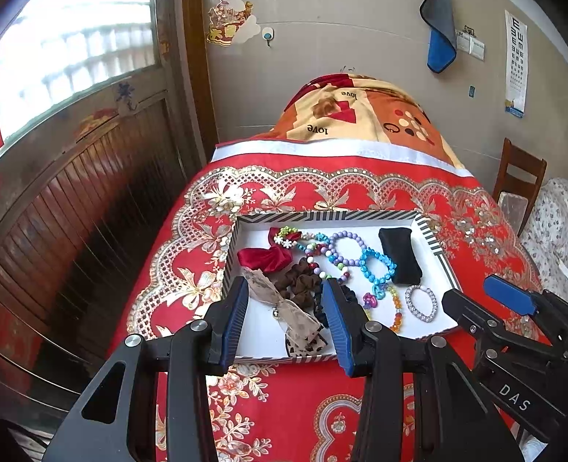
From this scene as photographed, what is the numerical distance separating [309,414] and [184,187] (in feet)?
2.327

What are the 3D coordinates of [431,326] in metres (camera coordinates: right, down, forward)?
(0.206, 0.133, 0.246)

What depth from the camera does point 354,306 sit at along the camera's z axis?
93 millimetres

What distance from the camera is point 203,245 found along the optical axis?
1.211 feet

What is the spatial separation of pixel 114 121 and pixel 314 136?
0.466 metres

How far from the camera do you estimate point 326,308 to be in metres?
0.110

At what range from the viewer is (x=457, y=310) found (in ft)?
0.362

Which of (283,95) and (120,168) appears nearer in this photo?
(120,168)

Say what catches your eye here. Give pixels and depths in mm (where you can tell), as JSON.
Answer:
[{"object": "eye chart", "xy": [517, 64]}, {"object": "red cloth", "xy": [324, 188], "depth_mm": 444}, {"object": "wooden chair", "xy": [520, 185]}]

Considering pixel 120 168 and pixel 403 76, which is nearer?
pixel 120 168

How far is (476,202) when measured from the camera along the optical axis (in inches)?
16.82

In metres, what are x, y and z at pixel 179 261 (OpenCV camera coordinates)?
(-0.172, 0.051, 0.344)

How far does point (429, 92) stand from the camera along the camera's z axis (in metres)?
0.590

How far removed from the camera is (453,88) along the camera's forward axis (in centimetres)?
55.1

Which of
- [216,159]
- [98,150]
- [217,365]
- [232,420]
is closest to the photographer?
[217,365]

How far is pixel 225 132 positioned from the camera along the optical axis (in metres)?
0.812

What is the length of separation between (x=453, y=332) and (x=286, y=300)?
0.824ft

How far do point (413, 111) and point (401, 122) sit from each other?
0.114 m
